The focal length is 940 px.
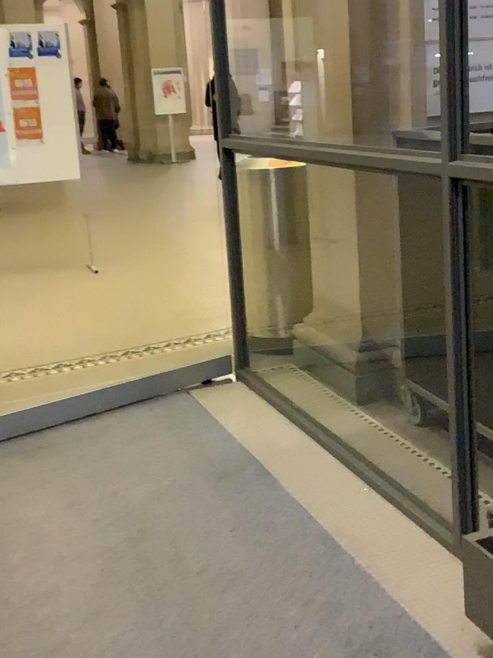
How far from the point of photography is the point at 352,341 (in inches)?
164

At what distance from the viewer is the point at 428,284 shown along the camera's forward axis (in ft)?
11.9

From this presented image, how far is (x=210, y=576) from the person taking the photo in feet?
9.07

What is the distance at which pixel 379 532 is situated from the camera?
2.94m

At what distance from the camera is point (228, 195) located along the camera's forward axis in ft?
14.0

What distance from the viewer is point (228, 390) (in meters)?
4.41

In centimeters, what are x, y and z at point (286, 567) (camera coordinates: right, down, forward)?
(12, 69, 279)

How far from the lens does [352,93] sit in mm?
3895

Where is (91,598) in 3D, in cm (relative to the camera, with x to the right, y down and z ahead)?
(-43, 74, 270)

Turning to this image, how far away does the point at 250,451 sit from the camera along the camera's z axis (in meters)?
3.67

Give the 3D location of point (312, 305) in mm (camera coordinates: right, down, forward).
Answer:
(323, -112, 4576)

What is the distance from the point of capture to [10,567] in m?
2.91
